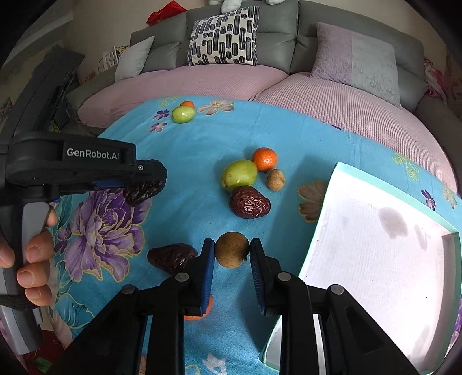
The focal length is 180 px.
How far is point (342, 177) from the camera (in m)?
0.199
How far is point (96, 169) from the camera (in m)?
0.072
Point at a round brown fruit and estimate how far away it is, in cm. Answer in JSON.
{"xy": [232, 249], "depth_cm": 11.8}
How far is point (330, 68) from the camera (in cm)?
46.3
